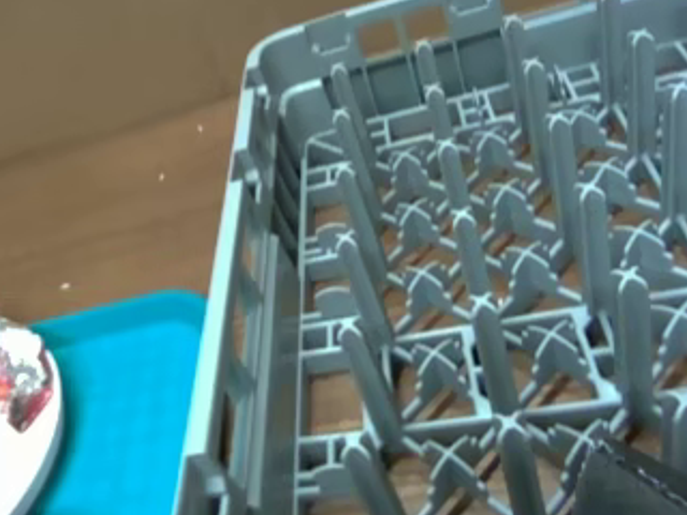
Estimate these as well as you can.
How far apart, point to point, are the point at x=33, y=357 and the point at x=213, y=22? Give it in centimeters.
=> ~33.8 centimetres
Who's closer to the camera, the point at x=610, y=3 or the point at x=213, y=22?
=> That's the point at x=610, y=3.
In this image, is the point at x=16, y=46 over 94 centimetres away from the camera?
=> No.
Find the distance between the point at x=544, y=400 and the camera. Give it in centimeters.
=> 34.0 centimetres or so.
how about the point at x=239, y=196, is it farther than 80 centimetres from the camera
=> No.
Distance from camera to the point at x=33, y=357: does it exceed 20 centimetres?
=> Yes.
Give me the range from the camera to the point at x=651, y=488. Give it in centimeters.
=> Close to 8.6 centimetres.
